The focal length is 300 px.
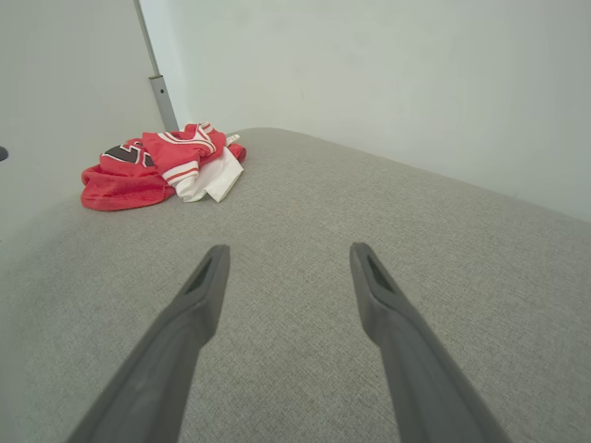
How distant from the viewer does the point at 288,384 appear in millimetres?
174

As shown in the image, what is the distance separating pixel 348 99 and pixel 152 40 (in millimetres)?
710

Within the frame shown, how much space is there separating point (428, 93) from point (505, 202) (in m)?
0.26

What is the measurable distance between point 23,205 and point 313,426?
3.327 ft

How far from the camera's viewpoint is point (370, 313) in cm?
8.4

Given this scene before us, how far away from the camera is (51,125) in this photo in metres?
0.81

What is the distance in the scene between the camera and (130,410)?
0.05m

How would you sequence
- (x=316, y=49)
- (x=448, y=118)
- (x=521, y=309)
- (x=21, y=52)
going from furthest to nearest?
(x=21, y=52), (x=316, y=49), (x=448, y=118), (x=521, y=309)

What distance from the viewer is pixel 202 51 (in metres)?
0.89

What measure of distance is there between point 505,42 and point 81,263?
0.58m

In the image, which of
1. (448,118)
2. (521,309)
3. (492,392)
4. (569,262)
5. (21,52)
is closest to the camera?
(492,392)

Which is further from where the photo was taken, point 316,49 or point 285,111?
point 285,111

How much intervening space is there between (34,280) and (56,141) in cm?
71.2

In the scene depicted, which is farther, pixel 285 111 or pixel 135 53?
pixel 135 53

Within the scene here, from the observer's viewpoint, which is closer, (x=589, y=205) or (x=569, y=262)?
(x=569, y=262)

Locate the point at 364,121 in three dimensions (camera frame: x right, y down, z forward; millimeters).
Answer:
(136, -198, 601)

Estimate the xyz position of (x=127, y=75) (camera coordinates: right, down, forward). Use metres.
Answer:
(-0.501, -0.435, 0.912)

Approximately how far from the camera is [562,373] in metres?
0.16

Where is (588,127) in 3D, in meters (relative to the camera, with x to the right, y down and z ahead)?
(0.374, -0.121, 0.366)

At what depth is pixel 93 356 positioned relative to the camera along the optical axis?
0.706 feet

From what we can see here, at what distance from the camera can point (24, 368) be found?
22.1 cm

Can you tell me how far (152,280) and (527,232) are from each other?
1.120ft

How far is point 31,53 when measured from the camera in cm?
73.6
